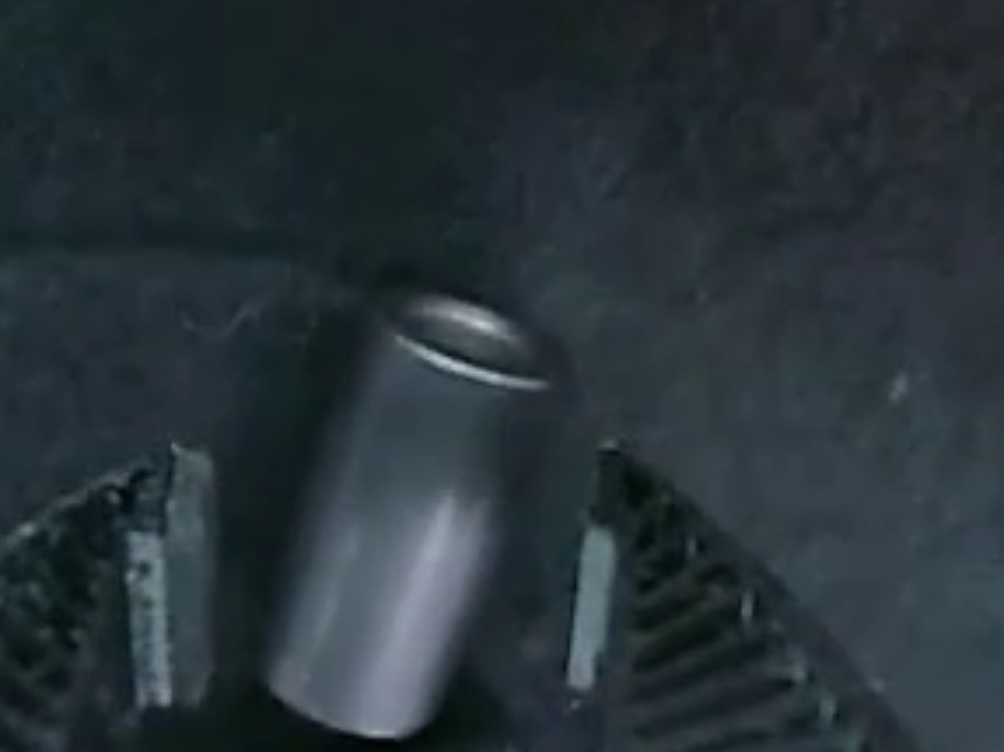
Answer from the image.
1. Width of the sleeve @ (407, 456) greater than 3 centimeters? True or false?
False.
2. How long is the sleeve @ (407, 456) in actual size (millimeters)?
38 millimeters.
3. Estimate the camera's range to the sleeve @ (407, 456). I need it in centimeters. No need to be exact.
13 centimeters.
